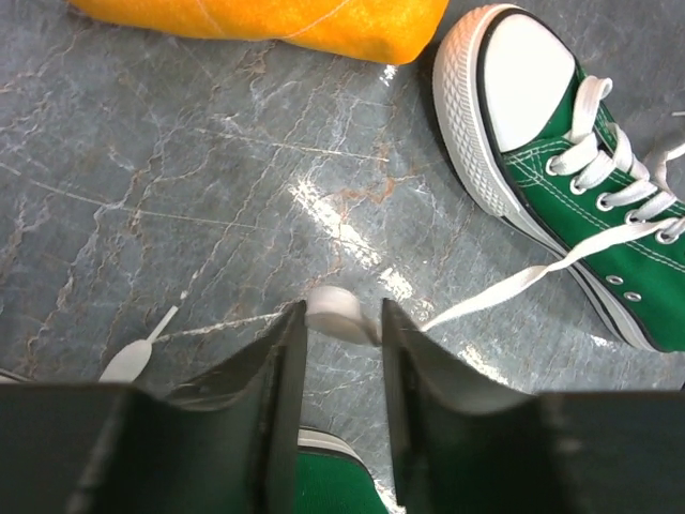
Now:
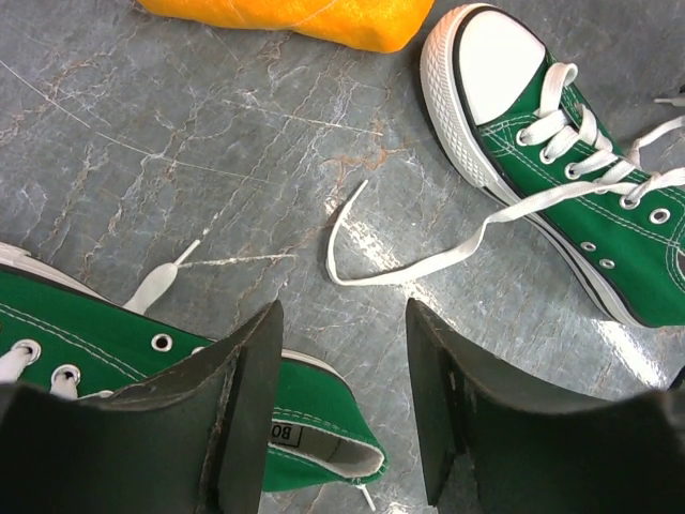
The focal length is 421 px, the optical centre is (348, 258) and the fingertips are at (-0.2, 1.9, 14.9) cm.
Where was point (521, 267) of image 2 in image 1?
[537, 297]
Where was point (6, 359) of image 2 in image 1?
out of view
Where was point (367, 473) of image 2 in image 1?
out of view
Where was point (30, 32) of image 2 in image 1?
out of view
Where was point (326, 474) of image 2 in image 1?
out of view
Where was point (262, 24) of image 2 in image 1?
[246, 34]
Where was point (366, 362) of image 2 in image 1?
[377, 422]
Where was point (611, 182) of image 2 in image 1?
[650, 216]
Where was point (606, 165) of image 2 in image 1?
[644, 197]
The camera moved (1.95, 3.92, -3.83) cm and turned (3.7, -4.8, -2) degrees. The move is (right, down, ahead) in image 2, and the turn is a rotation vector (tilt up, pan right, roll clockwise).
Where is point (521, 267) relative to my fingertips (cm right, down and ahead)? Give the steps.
Match in image 1: (537, 297)
Lens distortion: small
With the camera's turn undone = (537, 297) rotated by (-3.7, 4.8, 2) degrees = (581, 334)
Shift in y = 334 - 267 = 67 px
Pixels from centre = 334 - 258 = 76 px
Depth = (focal length * move down - pixels from centre * move ahead) / shift = (421 * 3.92 - 76 * (-3.83)) / 67 = (1650.32 - (-291.08)) / 67 = 1941.4 / 67 = 29.0 cm
Right of the camera = (x - centre x) * depth / focal length = (521 - 348) * 29.0 / 421 = 11.9 cm
Down from the camera = (y - centre y) * depth / focal length = (267 - 258) * 29.0 / 421 = 0.6 cm
From the fingertips = (right, down, depth) - fingertips = (11.9, 0.6, 29.0) - (-0.2, 1.9, 14.9) = (12.1, -1.3, 14.1) cm
Between the fingers? no
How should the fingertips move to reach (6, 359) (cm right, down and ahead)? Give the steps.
Match in image 1: out of view, so can't triangulate
Estimated depth ~ 14.9 cm
Right of the camera ~ -12.3 cm
Down from the camera ~ 3.6 cm
From the fingertips = (right, down, depth) - fingertips = (-12.3, 3.6, 14.9) - (-0.2, 1.9, 14.9) = (-12.1, 1.7, 0.0) cm
Between the fingers? no
